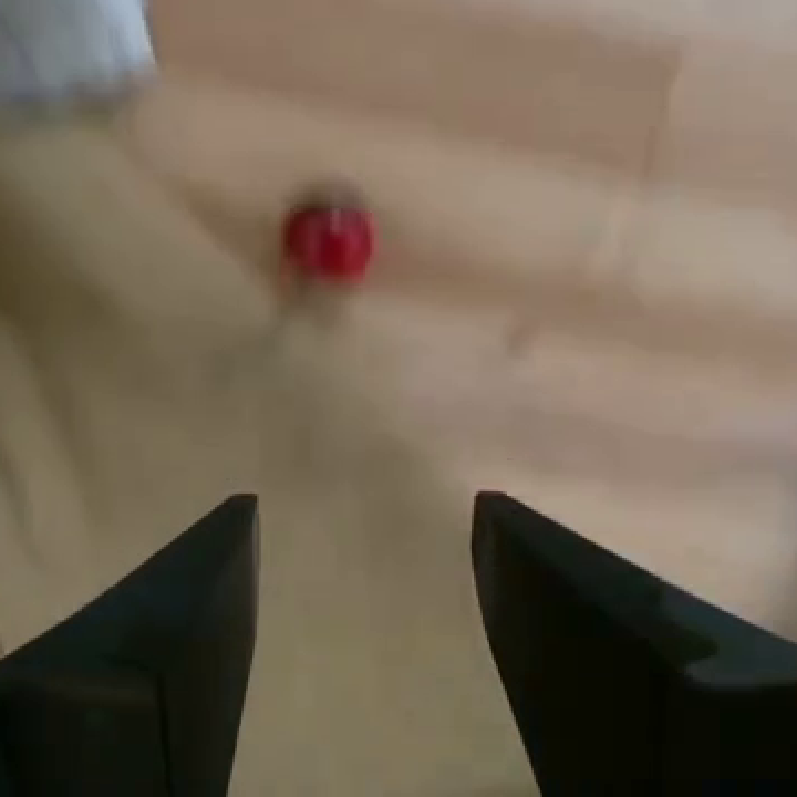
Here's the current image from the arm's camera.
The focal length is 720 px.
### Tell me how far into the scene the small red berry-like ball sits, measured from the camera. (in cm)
18.4 cm.

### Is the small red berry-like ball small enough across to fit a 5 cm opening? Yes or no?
Yes.

